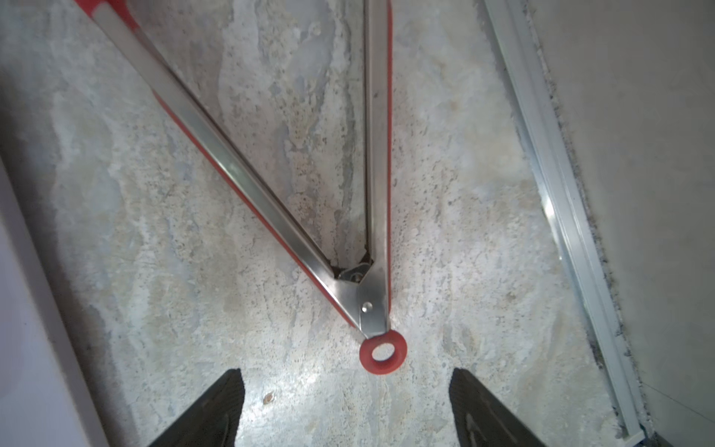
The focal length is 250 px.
[INFO] estimated depth of pixel column 448, row 427 (inches): 5.9
[INFO] distance from camera to pixel column 468, row 295 (inches): 5.4
[INFO] measured depth of pixel column 57, row 332 (inches): 3.9
[INFO] shallower of pixel column 531, row 374 and pixel column 79, row 425: pixel column 79, row 425
